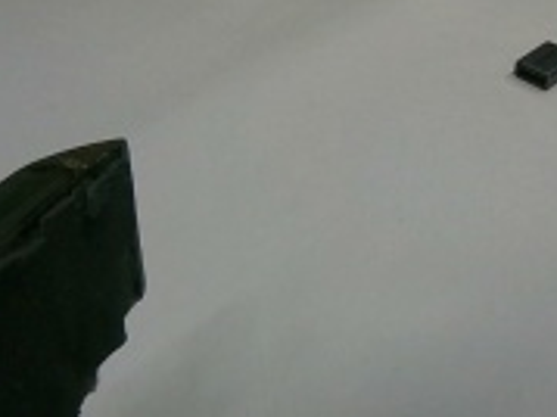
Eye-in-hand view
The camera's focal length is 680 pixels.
Prompt: Work out how far the surface at (269, 113) is from the surface at (384, 132). Use a full sentence.
Response: The surface at (384, 132) lies at a distance from the surface at (269, 113) of about 0.040 metres.

Prompt: What depth would a depth sensor at the camera report for the surface at (384, 132)? Use a full sentence.
Response: Looking through the camera, the surface at (384, 132) is about 0.215 metres away.

Prompt: Report the depth value at the surface at (101, 129). Use a full sentence.
Response: The camera is separated from the surface at (101, 129) by 0.235 metres.

Prompt: Depth-wise, which is further back, the surface at (269, 113) or the surface at (228, 303)? Use a full sentence.
Response: Between the surface at (269, 113) and the surface at (228, 303), the object deeper in the scene is the surface at (269, 113).

Prompt: Of the surface at (331, 7) and the surface at (222, 262), which sits deeper in the scene? Use a full sentence.
Response: Of the surface at (331, 7) and the surface at (222, 262), the one sitting further away is the surface at (331, 7).

Prompt: From the camera, how far is the surface at (163, 10)? Use a full sentence.
Response: From the look of it, the surface at (163, 10) is 0.285 metres from the camera.

